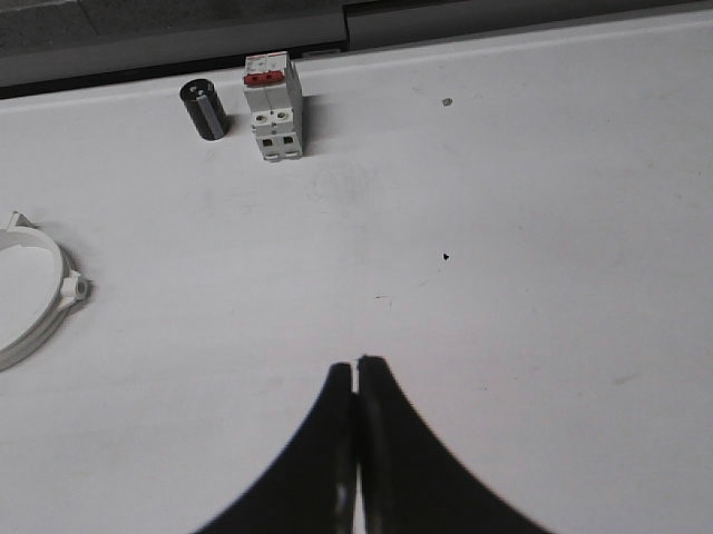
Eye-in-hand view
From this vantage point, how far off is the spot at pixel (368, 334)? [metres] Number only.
0.374
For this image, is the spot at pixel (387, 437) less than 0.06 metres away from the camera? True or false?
False
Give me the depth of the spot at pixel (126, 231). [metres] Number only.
0.456
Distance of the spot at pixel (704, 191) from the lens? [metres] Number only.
0.405
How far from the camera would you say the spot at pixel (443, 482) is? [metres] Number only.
0.070
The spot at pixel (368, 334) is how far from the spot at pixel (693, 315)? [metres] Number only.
0.209
